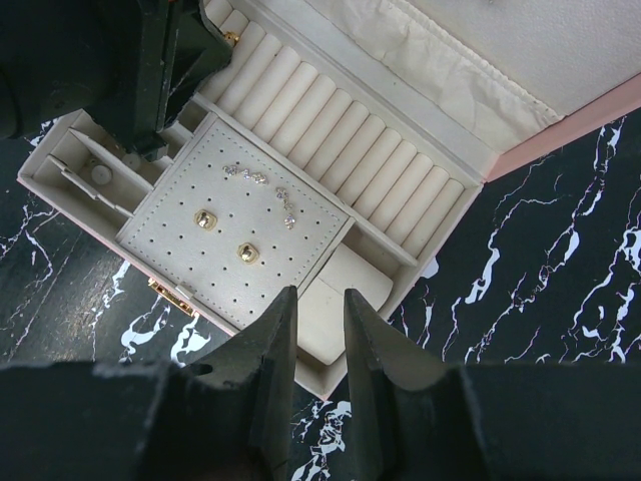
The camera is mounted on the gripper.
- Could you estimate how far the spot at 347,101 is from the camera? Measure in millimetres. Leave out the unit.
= 254
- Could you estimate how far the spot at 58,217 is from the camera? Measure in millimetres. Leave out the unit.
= 306
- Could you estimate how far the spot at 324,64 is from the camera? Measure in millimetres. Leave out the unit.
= 244
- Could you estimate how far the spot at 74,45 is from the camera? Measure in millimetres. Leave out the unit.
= 127
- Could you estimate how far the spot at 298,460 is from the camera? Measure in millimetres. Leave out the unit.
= 324
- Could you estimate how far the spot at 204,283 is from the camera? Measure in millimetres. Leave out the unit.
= 238
